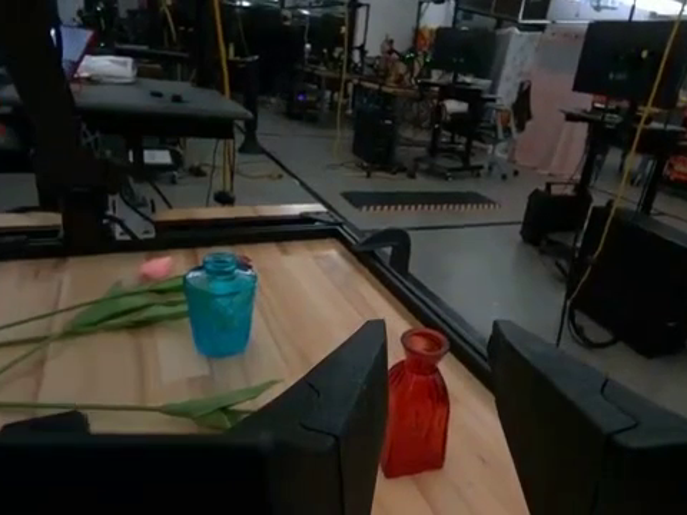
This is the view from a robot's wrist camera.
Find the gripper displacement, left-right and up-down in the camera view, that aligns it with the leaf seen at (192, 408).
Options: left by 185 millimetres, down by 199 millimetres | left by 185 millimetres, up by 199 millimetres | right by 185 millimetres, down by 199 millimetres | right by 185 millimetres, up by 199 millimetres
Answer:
left by 185 millimetres, down by 199 millimetres
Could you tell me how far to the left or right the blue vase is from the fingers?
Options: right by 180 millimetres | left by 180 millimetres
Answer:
left by 180 millimetres
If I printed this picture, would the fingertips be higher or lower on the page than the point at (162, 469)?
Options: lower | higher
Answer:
higher
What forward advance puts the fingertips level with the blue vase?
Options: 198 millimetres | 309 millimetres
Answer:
309 millimetres
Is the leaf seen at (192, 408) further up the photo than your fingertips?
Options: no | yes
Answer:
no
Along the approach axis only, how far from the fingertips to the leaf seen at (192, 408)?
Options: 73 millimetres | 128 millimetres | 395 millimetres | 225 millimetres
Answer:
225 millimetres
